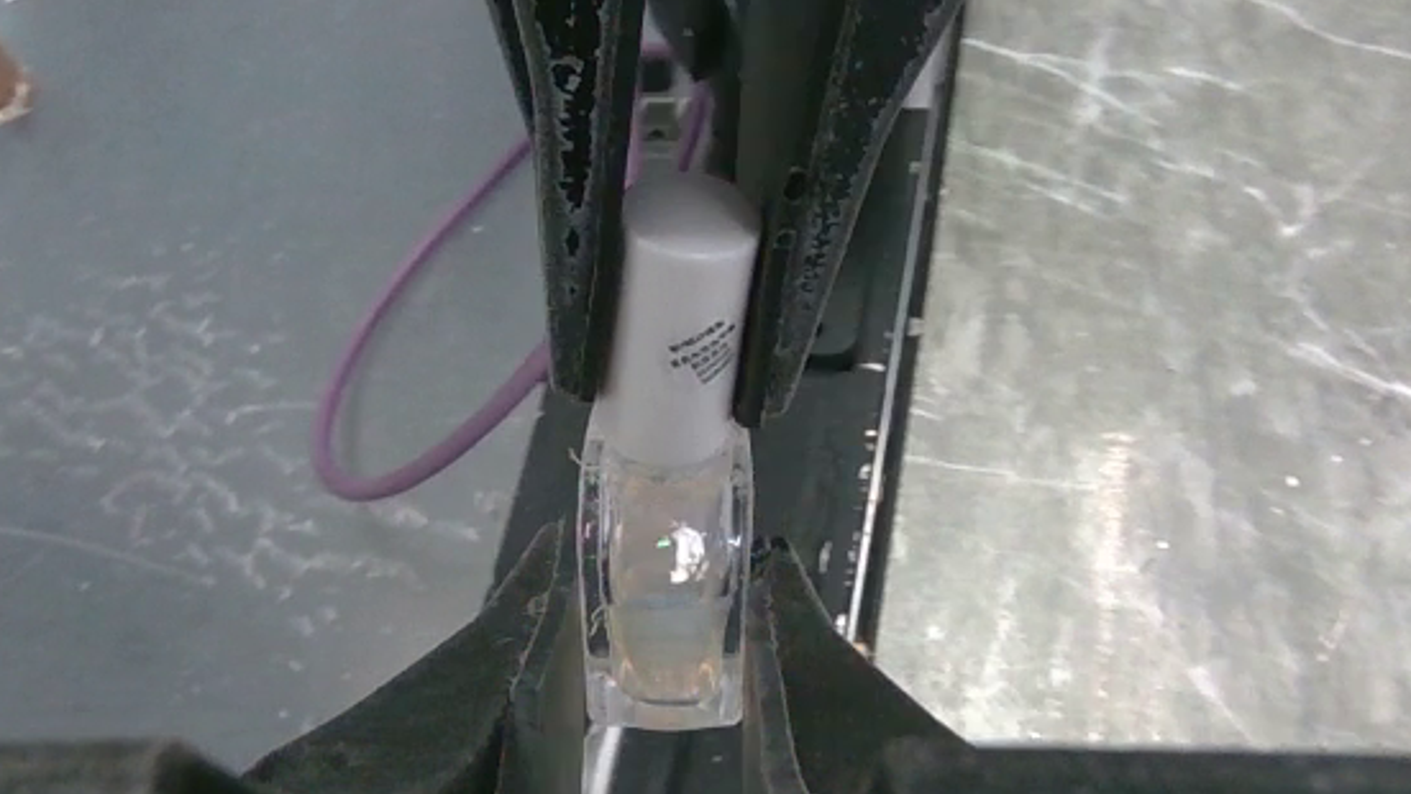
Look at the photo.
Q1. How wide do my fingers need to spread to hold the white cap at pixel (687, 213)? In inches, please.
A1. 0.5 in.

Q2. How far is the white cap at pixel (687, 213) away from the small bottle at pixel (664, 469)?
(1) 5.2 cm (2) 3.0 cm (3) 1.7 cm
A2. (2)

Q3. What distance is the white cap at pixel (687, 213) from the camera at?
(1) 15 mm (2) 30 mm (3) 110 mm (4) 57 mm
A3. (3)

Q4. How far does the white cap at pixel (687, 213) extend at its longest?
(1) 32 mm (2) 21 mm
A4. (1)

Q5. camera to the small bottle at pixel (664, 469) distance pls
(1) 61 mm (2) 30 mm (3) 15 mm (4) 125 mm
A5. (4)

